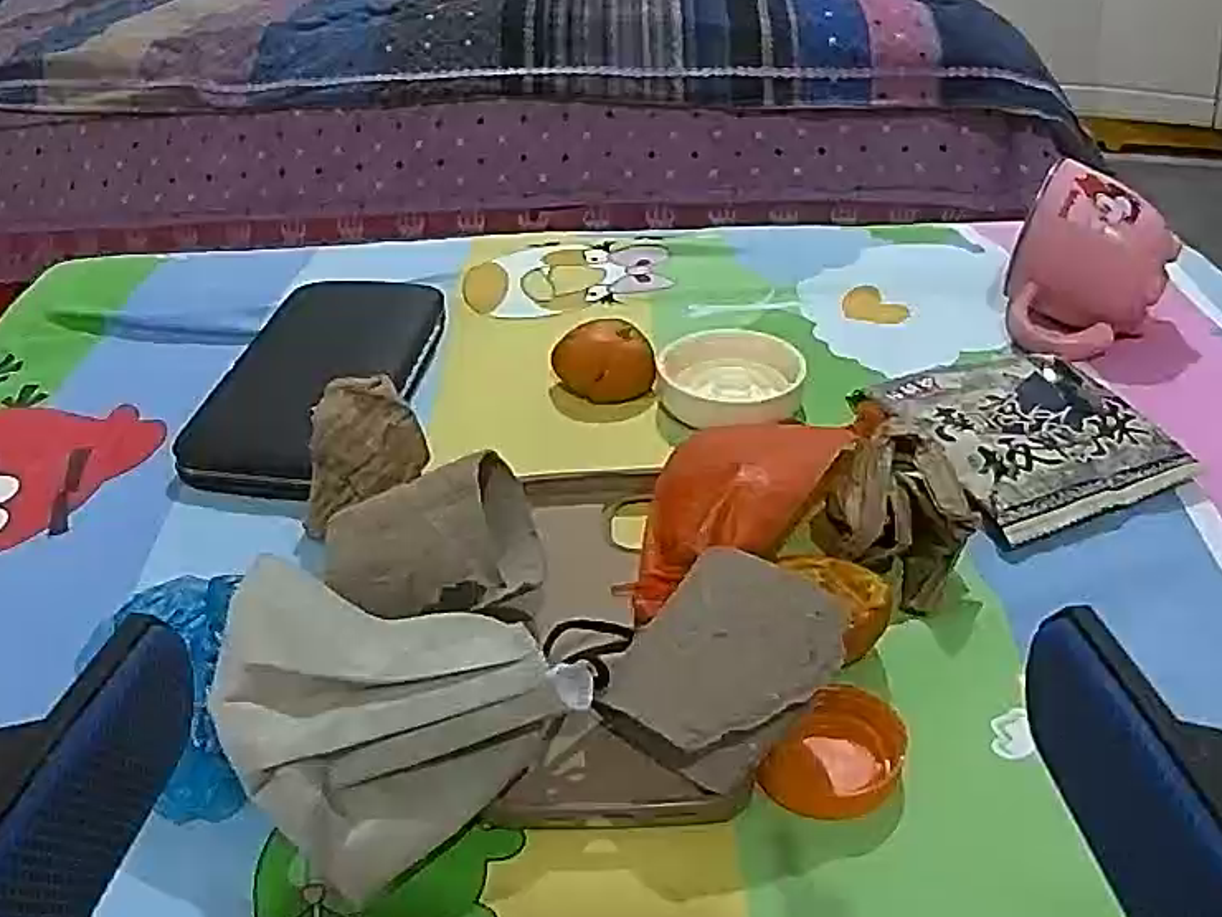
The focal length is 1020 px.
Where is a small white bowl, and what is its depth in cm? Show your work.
Position in the image: (717, 379)
Endpoints: (660, 383), (806, 370)
Size in the image = √((806 − 660)² + (383 − 370)²) = 147 px
Physical size ≈ 6.2 cm
Distance from the camera = focal length × physical size ÷ size in the image = 1020 × 6.2 ÷ 147 = 43.0 cm
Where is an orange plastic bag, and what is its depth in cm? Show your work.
Position in the image: (745, 489)
Endpoints: (642, 543), (851, 430)
Size in the image = √((851 − 642)² + (543 − 430)²) = 238 px
Physical size ≈ 7.6 cm
Distance from the camera = focal length × physical size ÷ size in the image = 1020 × 7.6 ÷ 238 = 32.6 cm
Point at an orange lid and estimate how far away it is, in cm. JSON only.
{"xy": [836, 767], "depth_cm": 24.4}
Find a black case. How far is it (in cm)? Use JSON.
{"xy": [350, 326], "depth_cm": 45.8}
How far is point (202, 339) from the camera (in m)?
0.48
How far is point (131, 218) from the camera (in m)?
1.23
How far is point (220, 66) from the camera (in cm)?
119.9
